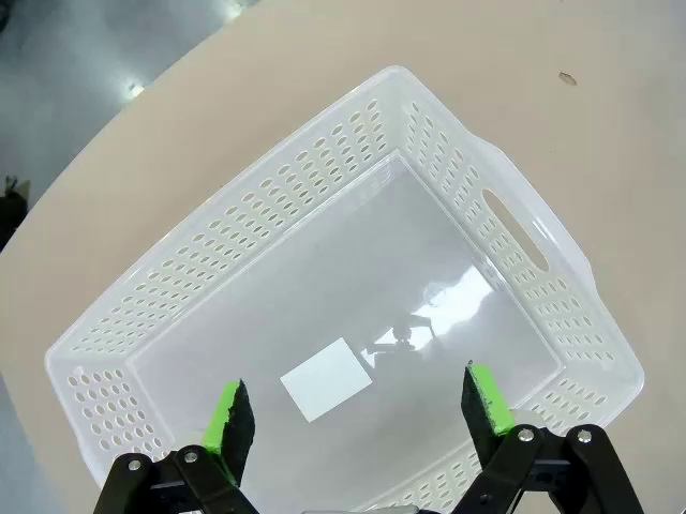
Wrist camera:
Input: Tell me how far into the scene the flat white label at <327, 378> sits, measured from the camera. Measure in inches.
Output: 9.5 in
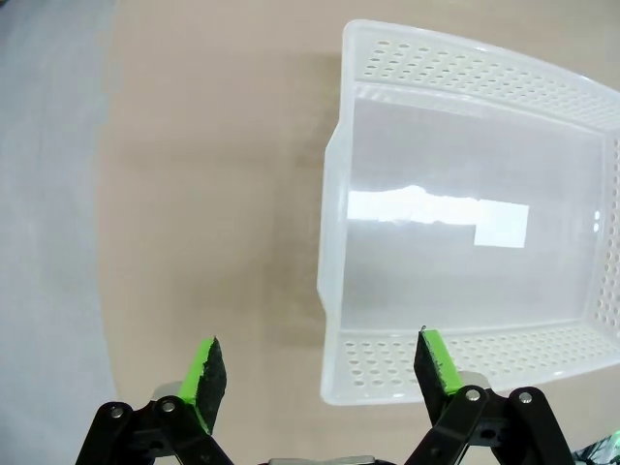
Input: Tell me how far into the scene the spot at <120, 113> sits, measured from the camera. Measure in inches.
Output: 9.1 in
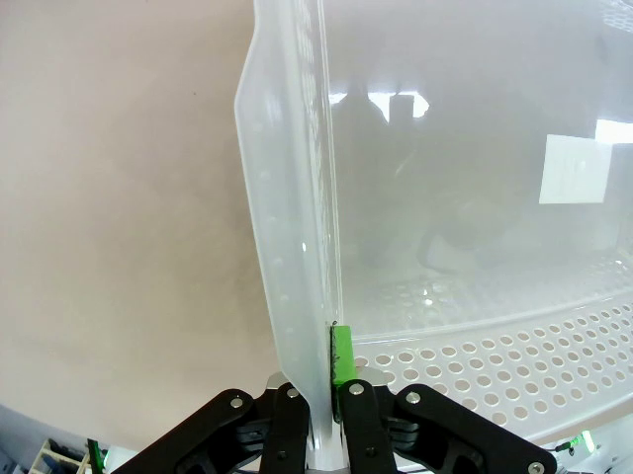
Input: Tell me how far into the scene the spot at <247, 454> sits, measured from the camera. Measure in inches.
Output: 3.7 in
